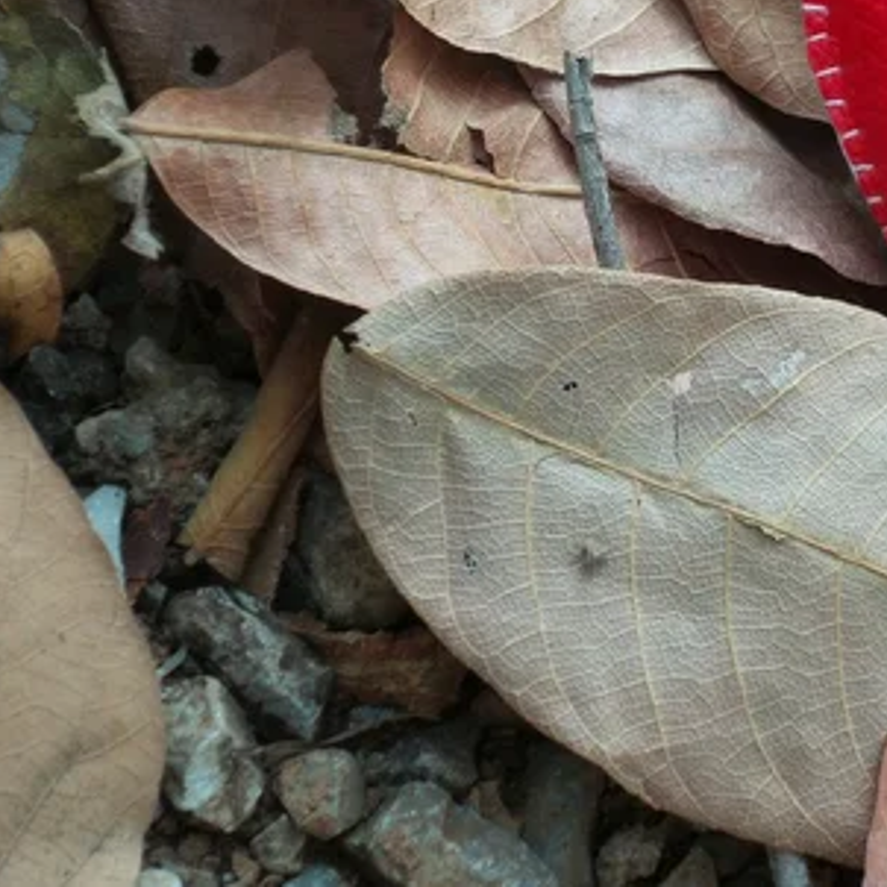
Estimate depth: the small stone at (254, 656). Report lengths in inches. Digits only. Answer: 13.0
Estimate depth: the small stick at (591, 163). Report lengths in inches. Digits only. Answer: 13.0
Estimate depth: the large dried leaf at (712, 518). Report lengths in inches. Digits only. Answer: 12.5
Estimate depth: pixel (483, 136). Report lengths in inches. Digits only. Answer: 13.4
